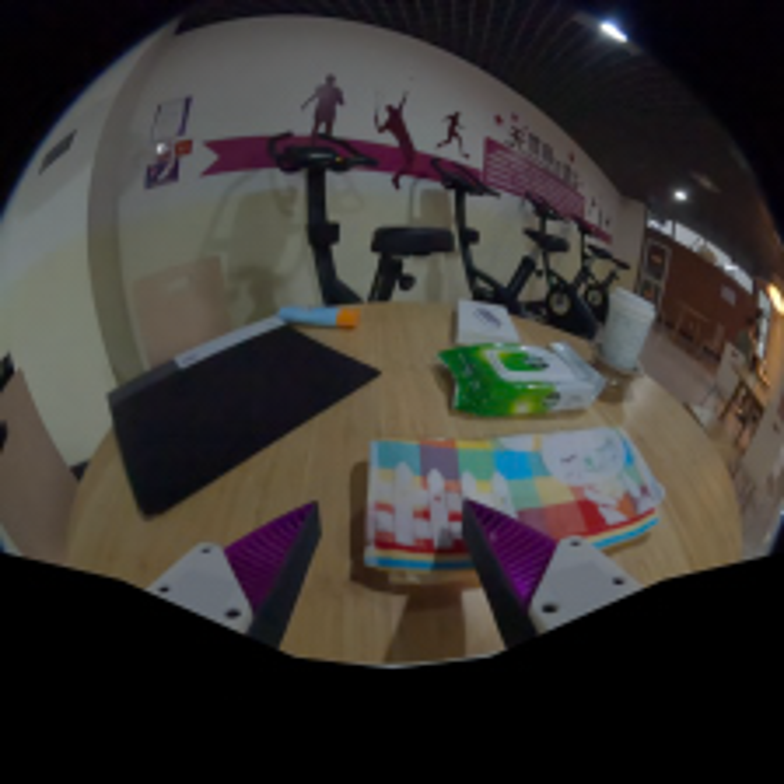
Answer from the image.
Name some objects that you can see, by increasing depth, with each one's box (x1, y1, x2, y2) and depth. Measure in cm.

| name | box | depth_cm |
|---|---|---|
| colorful checkered cloth | [364, 427, 665, 570] | 22.5 |
| black folder | [108, 326, 382, 514] | 26.3 |
| green wet wipes pack | [438, 343, 606, 416] | 33.8 |
| white paper cup | [598, 287, 654, 371] | 35.8 |
| white box | [455, 301, 522, 346] | 50.7 |
| blue and orange tube | [276, 308, 360, 329] | 51.0 |
| beige chair | [133, 256, 231, 368] | 89.8 |
| black exercise bike | [266, 133, 455, 304] | 105.2 |
| black exercise bike | [430, 158, 536, 318] | 167.8 |
| black exercise bike | [525, 192, 598, 340] | 273.3 |
| black exercise bike | [570, 214, 630, 322] | 345.4 |

